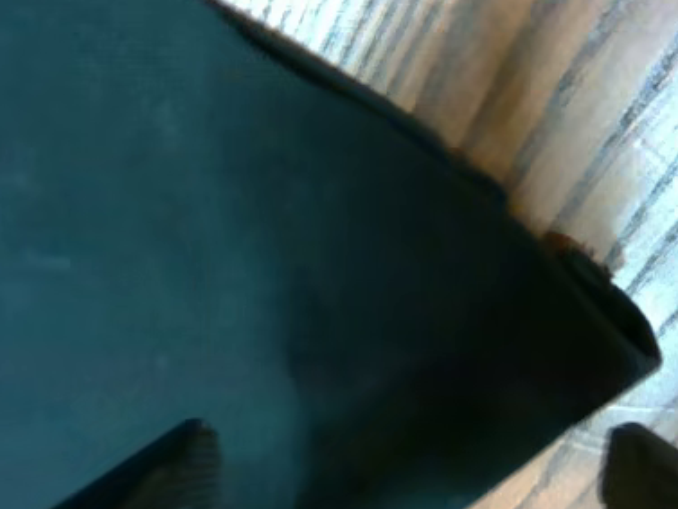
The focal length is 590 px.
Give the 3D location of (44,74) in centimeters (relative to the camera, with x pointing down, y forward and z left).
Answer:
(-3.2, 10.9, 5.2)

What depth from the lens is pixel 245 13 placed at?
3.90 inches

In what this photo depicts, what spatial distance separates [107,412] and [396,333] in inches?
3.01

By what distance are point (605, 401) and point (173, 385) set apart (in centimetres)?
9.4

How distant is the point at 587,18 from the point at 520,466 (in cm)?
9.2

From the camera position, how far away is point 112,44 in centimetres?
10.4

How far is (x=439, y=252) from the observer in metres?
0.11

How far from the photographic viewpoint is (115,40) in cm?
10.3

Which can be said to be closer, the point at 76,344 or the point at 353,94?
the point at 353,94

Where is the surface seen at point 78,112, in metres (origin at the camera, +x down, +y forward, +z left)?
(-0.026, 0.111, 0.047)

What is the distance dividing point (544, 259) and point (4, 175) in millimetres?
105

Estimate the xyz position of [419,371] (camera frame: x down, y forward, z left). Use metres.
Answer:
(0.024, 0.120, -0.017)

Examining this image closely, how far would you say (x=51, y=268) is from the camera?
0.13 meters

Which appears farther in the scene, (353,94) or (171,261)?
(171,261)

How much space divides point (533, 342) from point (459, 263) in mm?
22

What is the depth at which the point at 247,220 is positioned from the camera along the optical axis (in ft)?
0.37

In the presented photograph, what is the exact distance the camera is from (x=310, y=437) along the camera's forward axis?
0.449 ft

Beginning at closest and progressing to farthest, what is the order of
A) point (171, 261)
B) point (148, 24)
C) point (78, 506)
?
point (78, 506) < point (148, 24) < point (171, 261)

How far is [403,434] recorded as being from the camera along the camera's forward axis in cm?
13.0

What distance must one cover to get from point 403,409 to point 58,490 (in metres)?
0.10

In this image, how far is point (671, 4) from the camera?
8.3cm

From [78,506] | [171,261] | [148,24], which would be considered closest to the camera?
[78,506]

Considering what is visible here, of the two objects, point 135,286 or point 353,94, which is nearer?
point 353,94
